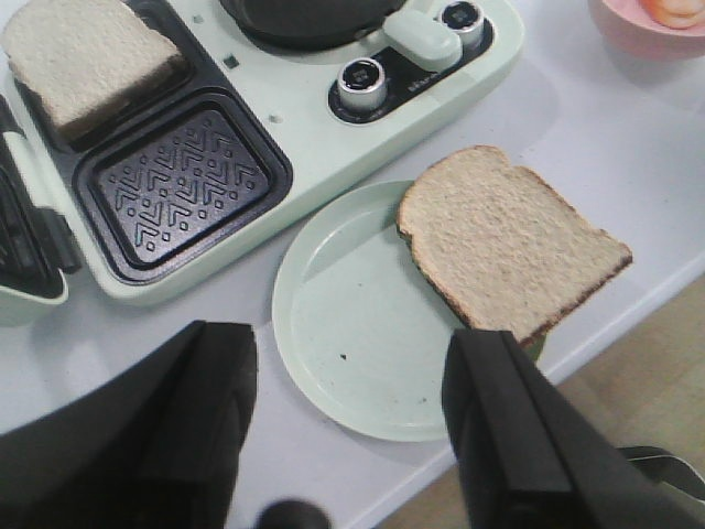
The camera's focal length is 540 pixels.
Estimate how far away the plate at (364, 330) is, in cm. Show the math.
True size ≈ 16.8 cm
Edges: (324, 209), (408, 440)
Apparent size = √((408 - 324)² + (440 - 209)²) = 246 px
Distance = focal length · true size / apparent size = 540 · 16.8 / 246 = 36.9 cm
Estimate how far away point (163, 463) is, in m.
0.075
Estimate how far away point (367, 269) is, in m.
0.393
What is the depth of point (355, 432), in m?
0.352
